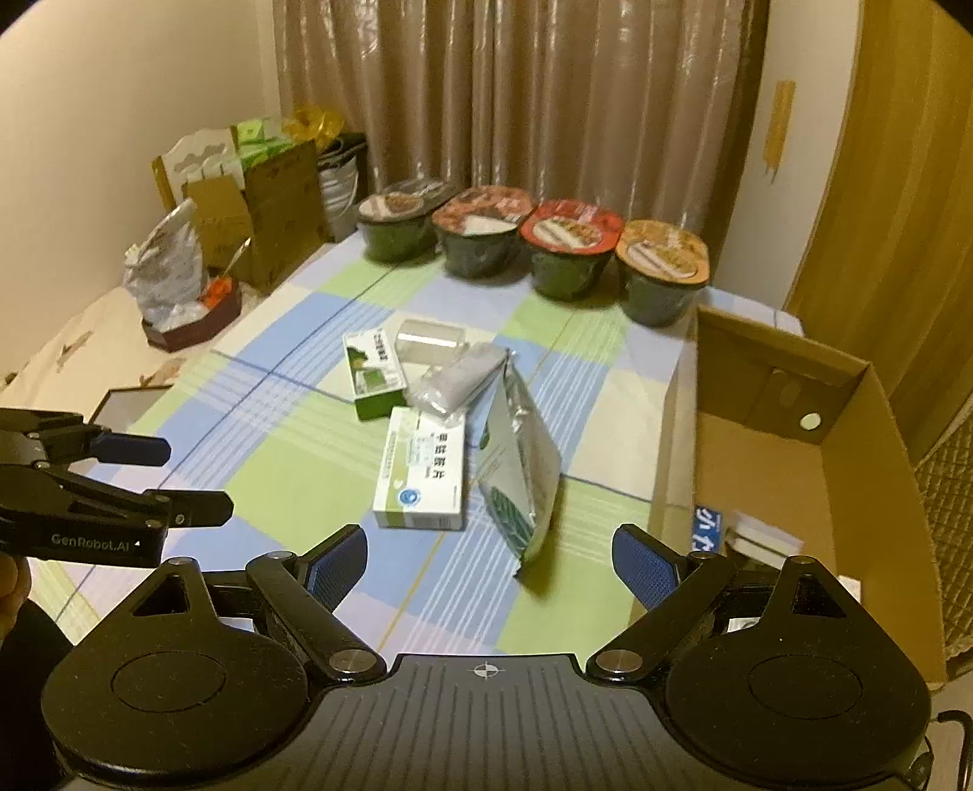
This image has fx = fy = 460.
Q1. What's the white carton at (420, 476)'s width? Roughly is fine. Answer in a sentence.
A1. Measured across, the white carton at (420, 476) comes to 7cm.

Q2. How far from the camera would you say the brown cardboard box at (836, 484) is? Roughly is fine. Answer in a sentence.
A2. The depth of the brown cardboard box at (836, 484) is 38cm.

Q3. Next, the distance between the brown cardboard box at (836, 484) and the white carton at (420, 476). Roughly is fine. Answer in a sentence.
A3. In the real scene, the brown cardboard box at (836, 484) and the white carton at (420, 476) are separated by 43cm, point to point.

